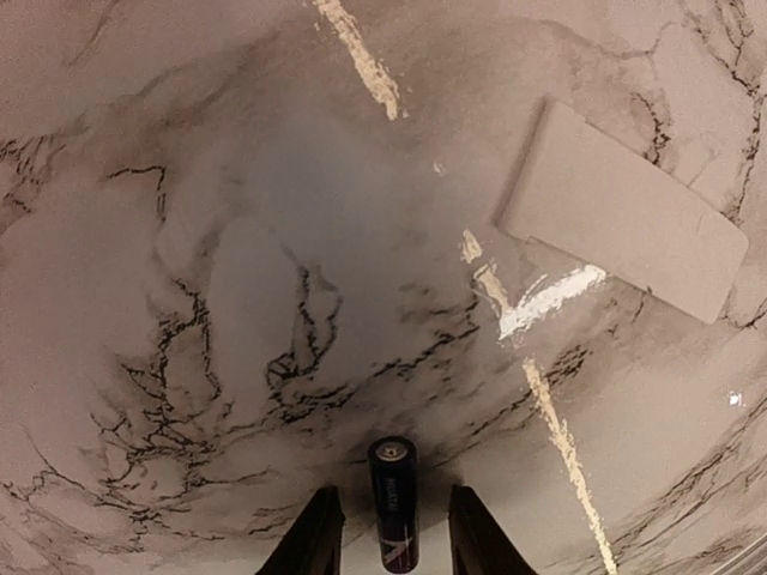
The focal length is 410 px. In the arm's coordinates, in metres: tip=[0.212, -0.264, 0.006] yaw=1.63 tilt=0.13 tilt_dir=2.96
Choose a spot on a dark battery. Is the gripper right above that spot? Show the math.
Dark battery: pixel (392, 458)
Going straight down, the gripper lands at: (395, 506)
Gap right in the image ~ 0.000 m
Gap up in the image ~ 0.022 m
Image right, in the arm's axes = (cos(yaw), sin(yaw)) = (cos(1.63), sin(1.63)) = (-0.059, 0.998)
Image up, in the arm's axes = (-sin(yaw), cos(yaw)) = (-0.998, -0.059)
Move = gap right * image right + gap up * image up = 0.000 * (-0.059, 0.998) + 0.022 * (-0.998, -0.059) = (-0.022, -0.001) m
New position = tip + move = (0.212, -0.264) + (-0.022, -0.001) = (0.190, -0.265) m
Distance to move = sqrt((-0.022)**2 + (-0.001)**2) = 0.022 m
Lined up (within 0.02 m)? 0.022 >= 0.02, so no
